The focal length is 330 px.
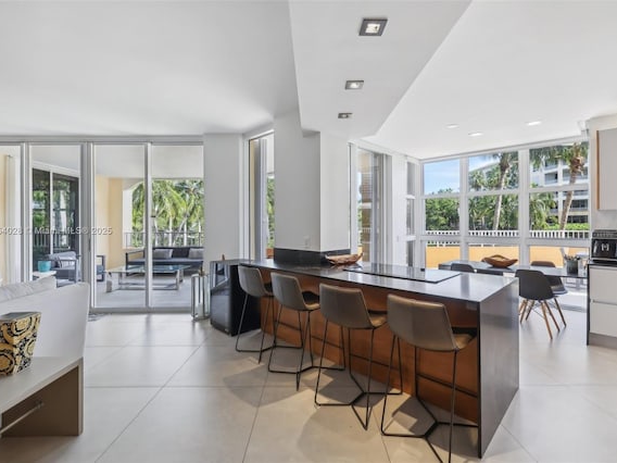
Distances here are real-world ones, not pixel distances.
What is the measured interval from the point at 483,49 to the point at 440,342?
216 cm

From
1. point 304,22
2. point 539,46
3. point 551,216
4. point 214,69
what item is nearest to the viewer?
point 304,22

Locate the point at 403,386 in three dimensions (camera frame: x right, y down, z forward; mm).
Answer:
(781, 1267, 2632)

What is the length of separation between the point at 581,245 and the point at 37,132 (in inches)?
337

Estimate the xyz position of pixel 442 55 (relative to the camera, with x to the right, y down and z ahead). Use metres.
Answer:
(1.06, -1.38, 2.51)

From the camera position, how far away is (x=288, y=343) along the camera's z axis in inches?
150

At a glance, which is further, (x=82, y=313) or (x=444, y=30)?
(x=82, y=313)

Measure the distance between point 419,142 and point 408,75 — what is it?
3203 mm

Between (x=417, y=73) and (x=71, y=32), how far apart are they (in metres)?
2.58

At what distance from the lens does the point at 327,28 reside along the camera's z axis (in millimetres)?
1774

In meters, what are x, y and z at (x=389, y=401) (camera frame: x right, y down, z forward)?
(0.63, 1.33, 2.51)

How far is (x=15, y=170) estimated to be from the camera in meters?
5.64

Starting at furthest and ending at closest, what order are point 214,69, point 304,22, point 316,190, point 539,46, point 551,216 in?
point 551,216 > point 316,190 > point 214,69 > point 539,46 > point 304,22

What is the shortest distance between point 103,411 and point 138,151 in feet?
14.5

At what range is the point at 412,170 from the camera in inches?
261

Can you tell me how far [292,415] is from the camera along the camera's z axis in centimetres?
235

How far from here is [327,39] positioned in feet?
6.14

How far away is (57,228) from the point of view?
537 cm

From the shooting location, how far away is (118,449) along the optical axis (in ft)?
6.71

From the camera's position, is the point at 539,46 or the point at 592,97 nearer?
the point at 539,46

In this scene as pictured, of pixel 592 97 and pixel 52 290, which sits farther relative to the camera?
pixel 592 97

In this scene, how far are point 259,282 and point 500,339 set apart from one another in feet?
7.06

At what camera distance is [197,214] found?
19.7 feet
